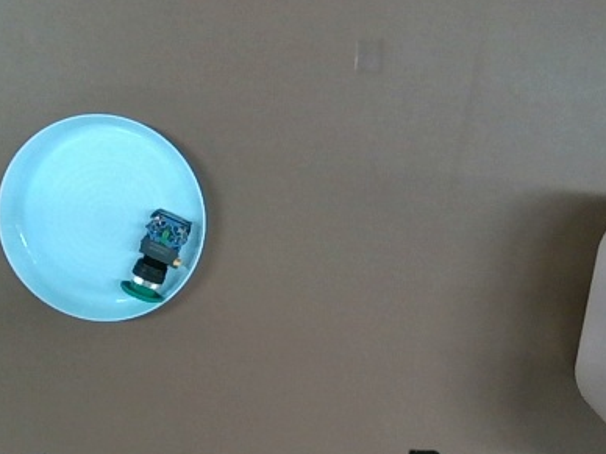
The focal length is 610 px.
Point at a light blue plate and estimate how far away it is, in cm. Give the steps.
Pixel: (80, 212)
Endpoints: (4, 179), (199, 257)
Apparent size = sqrt((199 - 4)^2 + (257 - 179)^2) = 210 px
Actual size ≈ 18.5 cm
Distance = focal length * actual size / apparent size = 610 * 18.5 / 210 = 53.7 cm
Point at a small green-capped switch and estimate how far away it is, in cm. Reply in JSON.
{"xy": [160, 262], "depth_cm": 52.9}
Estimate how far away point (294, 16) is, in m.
0.517
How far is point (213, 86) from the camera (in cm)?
52.7
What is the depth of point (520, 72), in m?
0.521
